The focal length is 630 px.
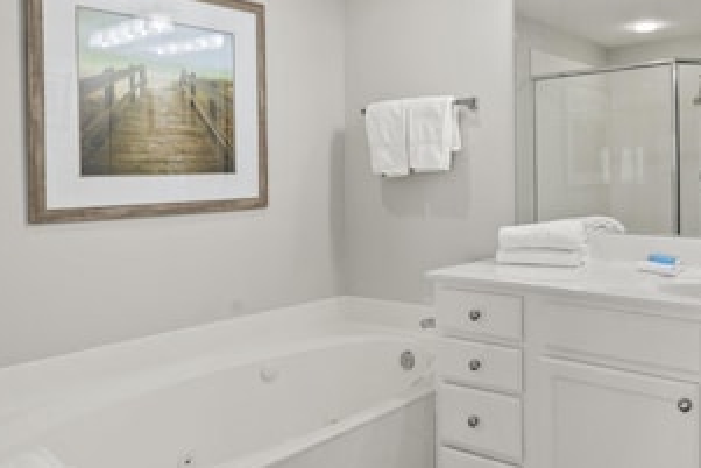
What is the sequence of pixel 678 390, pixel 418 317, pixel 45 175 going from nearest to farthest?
pixel 678 390
pixel 45 175
pixel 418 317

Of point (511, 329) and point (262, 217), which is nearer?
point (511, 329)

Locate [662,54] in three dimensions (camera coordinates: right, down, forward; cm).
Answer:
(109, -63, 199)

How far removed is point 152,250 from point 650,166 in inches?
73.9

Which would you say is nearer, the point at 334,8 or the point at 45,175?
the point at 45,175

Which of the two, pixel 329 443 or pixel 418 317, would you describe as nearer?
pixel 329 443

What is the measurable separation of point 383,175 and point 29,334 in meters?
1.42

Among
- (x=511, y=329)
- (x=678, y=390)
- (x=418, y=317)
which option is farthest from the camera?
(x=418, y=317)

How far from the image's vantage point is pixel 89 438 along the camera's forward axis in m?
2.25

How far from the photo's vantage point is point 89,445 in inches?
88.8

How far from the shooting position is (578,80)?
2271 millimetres

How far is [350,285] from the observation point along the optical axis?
3232 mm

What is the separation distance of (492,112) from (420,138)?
0.33 metres

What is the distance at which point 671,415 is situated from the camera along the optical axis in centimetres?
160

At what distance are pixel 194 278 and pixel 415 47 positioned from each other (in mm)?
1340

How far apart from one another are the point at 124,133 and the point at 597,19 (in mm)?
1785

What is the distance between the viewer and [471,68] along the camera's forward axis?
2602 mm

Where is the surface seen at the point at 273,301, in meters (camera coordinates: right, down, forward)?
(-0.30, 0.28, 3.00)

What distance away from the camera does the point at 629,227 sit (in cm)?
217

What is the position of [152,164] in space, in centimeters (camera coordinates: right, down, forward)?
(-71, -28, 260)

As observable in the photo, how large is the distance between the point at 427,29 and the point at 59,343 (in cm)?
182

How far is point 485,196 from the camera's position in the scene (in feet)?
8.57

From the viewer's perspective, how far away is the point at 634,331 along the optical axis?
1.66m
